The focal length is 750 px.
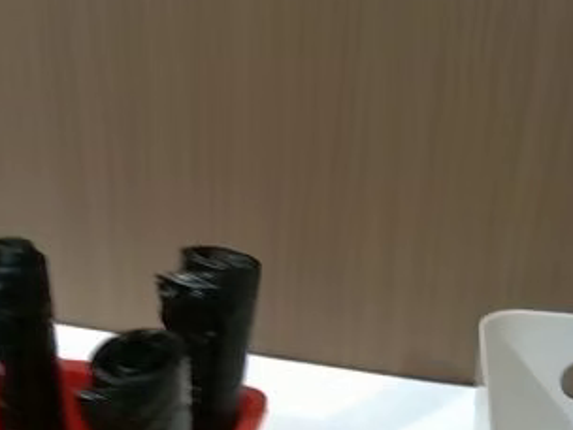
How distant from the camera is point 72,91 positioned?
59.5 centimetres

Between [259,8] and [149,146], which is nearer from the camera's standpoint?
[259,8]

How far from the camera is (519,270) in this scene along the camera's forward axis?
55.3cm

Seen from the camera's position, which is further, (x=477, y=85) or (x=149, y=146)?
(x=149, y=146)

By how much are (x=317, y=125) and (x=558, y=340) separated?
8.89 inches

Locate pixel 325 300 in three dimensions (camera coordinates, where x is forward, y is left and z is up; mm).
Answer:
(600, -31, -70)

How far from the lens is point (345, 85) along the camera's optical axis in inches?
21.31

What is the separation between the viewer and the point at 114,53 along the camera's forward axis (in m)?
0.577

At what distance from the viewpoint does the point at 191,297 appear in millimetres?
390

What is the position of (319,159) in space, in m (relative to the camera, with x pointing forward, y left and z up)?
(0.564, -0.024, 0.041)

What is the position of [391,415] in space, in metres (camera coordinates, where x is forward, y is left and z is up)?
(0.551, -0.078, -0.151)

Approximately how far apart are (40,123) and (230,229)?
0.593 feet

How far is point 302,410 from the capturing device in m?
0.557

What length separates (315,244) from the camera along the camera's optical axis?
58.6 cm

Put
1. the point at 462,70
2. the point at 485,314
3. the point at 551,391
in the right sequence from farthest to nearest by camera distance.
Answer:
the point at 485,314
the point at 462,70
the point at 551,391

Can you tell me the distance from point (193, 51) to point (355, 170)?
0.491 ft

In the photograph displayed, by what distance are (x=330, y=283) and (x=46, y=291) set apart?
24.6cm

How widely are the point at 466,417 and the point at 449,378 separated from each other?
50 mm

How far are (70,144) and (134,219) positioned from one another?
8.1 cm

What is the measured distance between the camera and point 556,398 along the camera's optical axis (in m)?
0.468

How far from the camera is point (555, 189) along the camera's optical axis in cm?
52.8

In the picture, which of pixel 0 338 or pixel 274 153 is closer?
pixel 0 338

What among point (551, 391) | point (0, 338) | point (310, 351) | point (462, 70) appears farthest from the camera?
point (310, 351)
